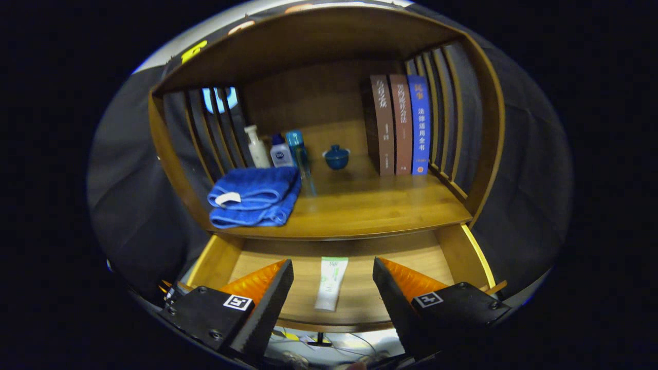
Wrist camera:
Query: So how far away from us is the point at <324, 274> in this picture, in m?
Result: 0.292
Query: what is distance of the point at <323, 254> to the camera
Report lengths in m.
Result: 0.339
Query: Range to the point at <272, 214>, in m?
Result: 0.277
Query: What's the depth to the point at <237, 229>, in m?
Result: 0.285
